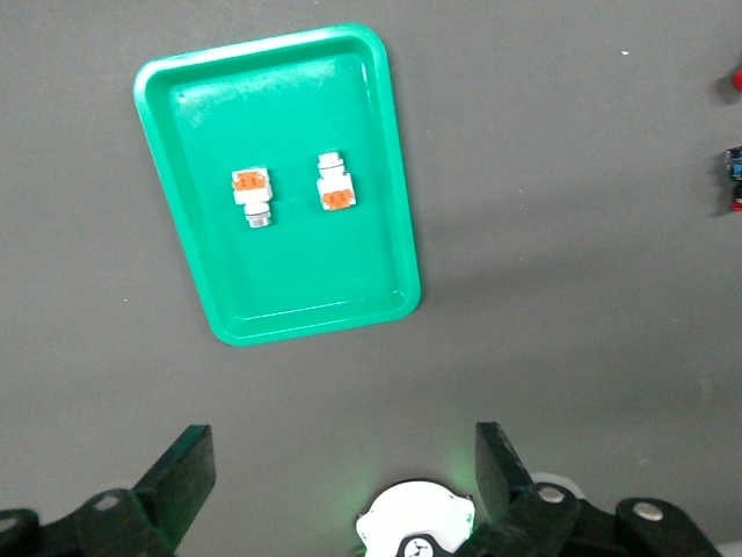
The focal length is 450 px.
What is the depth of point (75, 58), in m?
0.469
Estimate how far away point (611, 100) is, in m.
0.507
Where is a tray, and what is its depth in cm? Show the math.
Location: (274, 103)
Edges: (253, 42), (308, 334)
Span in the image = sqrt((308 - 253)^2 + (334 - 42)^2) = 297 px
Physical span ≈ 33.0 cm
Depth = focal length * physical span / span in the image = 450 * 33.0 / 297 = 50.0 cm
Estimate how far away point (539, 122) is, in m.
0.512
